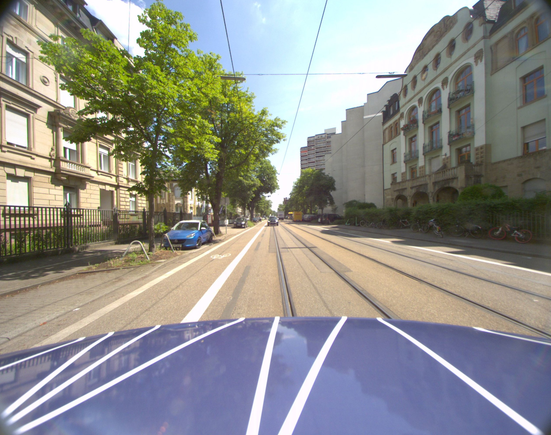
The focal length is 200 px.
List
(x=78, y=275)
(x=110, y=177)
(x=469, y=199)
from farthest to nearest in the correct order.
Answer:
(x=110, y=177), (x=469, y=199), (x=78, y=275)

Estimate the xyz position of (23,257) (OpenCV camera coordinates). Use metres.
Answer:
(-8.91, 1.41, 7.14)

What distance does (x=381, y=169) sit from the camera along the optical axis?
35.7 m

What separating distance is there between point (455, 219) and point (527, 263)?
6.75 metres

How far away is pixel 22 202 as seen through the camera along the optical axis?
12001mm

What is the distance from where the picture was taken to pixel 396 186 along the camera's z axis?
2435 centimetres

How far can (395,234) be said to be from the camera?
15109 millimetres

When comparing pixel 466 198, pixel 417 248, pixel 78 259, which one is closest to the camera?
pixel 78 259

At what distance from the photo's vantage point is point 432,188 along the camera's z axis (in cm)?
1871

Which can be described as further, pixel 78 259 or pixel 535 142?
pixel 535 142

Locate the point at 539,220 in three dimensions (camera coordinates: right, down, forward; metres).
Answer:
(13.75, 0.17, 10.17)

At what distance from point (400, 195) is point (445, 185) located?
697 cm

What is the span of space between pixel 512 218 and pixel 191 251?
55.3ft

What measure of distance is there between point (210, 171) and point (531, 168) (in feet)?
73.7

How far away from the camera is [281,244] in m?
11.5

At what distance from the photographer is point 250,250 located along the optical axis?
1001 centimetres

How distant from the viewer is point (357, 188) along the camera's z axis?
44.2 m

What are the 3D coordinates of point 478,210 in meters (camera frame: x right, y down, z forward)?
(11.06, -0.36, 10.69)

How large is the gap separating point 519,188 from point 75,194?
106ft

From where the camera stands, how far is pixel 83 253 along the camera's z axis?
915 centimetres

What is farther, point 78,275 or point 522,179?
point 522,179

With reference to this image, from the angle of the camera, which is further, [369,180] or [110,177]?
[369,180]

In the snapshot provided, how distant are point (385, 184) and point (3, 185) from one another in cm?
3704
